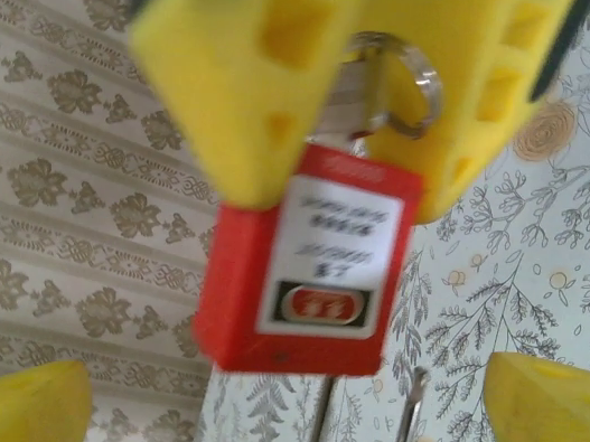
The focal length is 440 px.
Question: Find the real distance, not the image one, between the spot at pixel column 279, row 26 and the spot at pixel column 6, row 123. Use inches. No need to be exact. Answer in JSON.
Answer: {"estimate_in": 25}

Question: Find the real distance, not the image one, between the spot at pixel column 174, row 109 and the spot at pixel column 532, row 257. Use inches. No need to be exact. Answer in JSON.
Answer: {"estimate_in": 10}

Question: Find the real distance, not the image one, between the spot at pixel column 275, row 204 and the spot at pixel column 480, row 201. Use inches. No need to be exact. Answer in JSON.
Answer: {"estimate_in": 10}

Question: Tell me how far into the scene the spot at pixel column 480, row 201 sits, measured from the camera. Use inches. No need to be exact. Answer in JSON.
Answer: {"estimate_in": 12}

